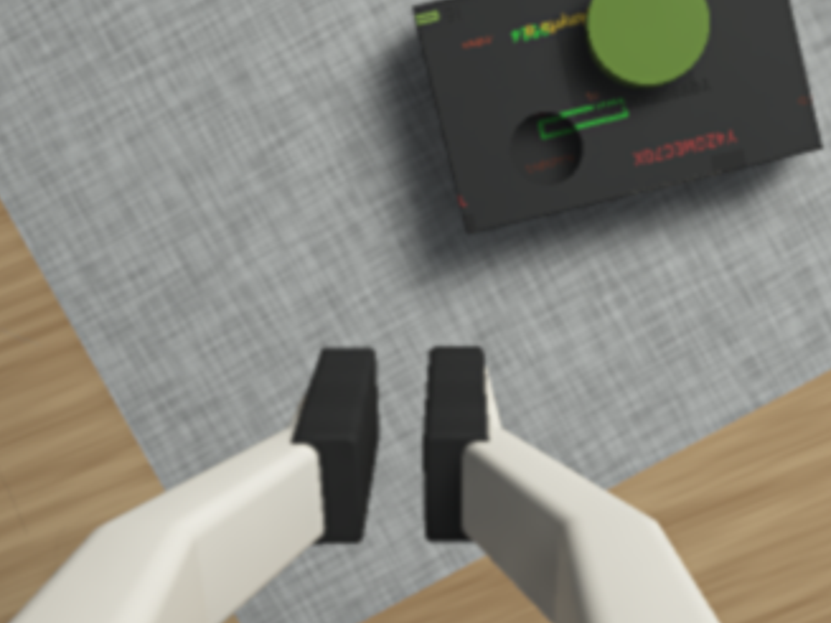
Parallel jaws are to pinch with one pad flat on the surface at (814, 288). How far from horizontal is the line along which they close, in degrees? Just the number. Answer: 90
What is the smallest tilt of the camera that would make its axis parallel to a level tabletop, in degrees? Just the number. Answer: 83
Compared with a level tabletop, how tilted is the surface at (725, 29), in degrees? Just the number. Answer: 0
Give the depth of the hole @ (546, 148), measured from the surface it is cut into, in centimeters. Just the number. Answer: 0.6
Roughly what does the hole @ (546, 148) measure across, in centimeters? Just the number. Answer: 2.1
